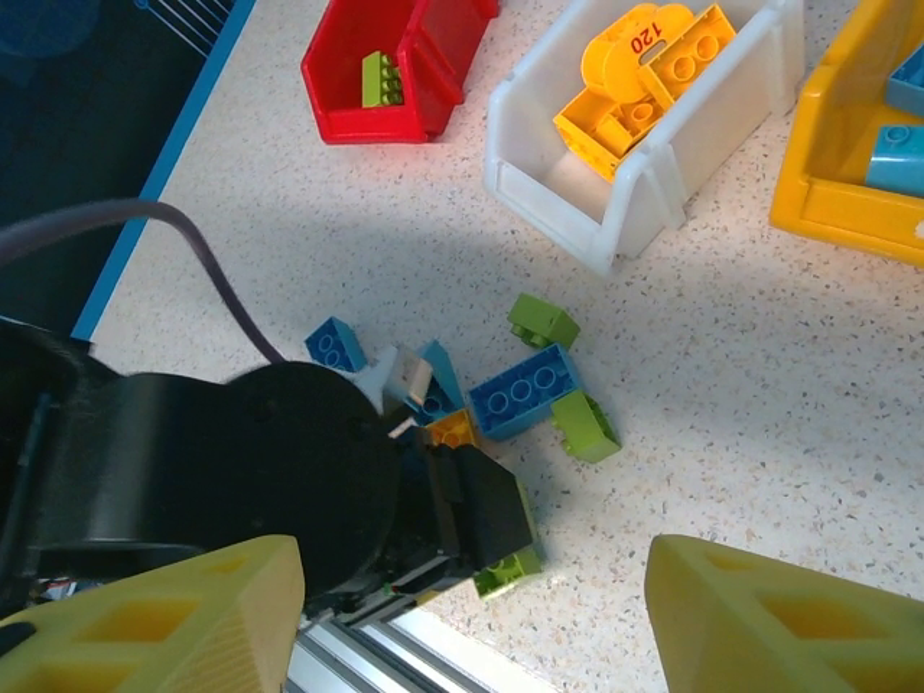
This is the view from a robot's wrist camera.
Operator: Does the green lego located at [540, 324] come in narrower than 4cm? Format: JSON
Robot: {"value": true}
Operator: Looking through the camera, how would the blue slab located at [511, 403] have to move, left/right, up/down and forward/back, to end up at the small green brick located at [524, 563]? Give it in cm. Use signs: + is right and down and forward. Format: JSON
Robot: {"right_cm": 0.4, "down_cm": 8.2, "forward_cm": -3.6}
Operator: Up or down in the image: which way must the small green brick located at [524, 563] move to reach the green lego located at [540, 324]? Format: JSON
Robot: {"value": "up"}
